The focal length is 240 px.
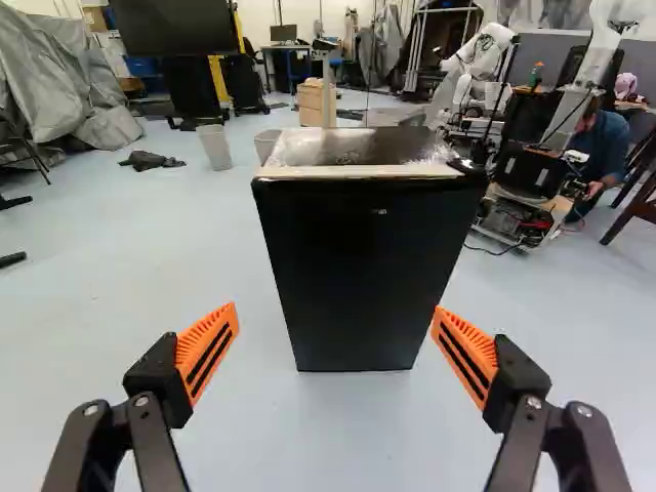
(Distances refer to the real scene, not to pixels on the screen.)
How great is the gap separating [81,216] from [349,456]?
263.6 cm

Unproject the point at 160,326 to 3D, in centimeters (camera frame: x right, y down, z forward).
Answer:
(-85.5, 33.7, 117.1)

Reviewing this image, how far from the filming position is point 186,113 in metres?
3.99

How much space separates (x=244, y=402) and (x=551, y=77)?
381.7 centimetres

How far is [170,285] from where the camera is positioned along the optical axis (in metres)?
1.38

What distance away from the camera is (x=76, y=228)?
1839mm

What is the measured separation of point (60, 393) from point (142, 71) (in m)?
5.59

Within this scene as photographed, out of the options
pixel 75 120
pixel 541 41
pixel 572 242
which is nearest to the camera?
pixel 572 242

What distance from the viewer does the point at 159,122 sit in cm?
447.6

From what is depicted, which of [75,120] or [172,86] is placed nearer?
[75,120]

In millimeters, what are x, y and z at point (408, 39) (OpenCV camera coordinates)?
(1390, -4275, 4731)

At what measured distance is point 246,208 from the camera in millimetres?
2018

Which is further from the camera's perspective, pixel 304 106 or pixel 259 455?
pixel 304 106

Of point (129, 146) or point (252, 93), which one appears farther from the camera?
point (252, 93)

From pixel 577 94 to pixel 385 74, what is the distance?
23.466 ft

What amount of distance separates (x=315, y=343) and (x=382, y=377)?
34.4cm

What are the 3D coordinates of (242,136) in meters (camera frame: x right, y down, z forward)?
(-1.424, -1.786, 3.633)

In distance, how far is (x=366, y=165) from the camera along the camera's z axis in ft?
1.77

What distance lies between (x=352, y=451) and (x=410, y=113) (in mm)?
4718

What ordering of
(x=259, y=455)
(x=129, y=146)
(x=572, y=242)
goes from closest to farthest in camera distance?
(x=259, y=455) → (x=572, y=242) → (x=129, y=146)

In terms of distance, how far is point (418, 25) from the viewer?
4286 mm

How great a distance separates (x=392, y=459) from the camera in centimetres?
78.7

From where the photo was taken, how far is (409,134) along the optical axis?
726 millimetres
